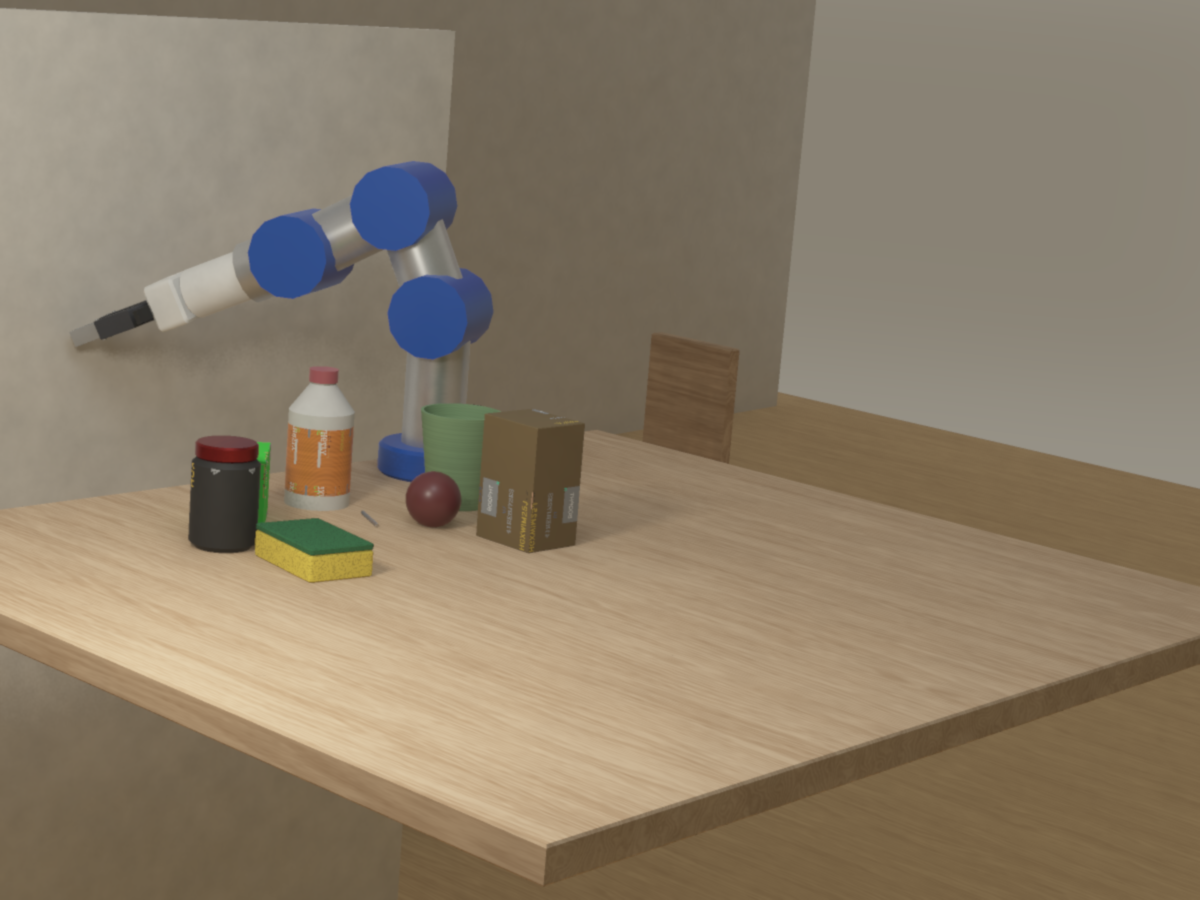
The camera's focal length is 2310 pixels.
Does the gap between the lens and point [480, 331] exceed 2 m? Return a boolean. True
Point [1179, 839] vs the sponge at [314, 550], which is nearer the lens? The sponge at [314, 550]
distance the jar at [224, 494] and point [292, 562]
I need it in m. Approx. 0.10 m
please estimate depth for the jar at [224, 494]
I need it in m. Approx. 2.15 m
How far away does the box at [530, 480] sit from the point where this was shot in m? Approx. 2.25 m
Does point [316, 632] appear closer to the camera than point [388, 466] in this picture? Return a boolean. True
How far would I have to move to get from the ball at [433, 499] to the sponge at [314, 550] in a straight line in m? Approx. 0.24 m
